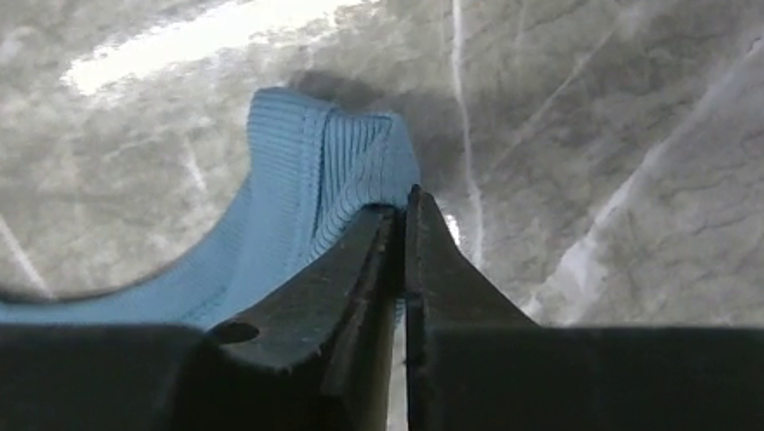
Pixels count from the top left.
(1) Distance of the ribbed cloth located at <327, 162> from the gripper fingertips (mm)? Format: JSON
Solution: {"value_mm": 27}
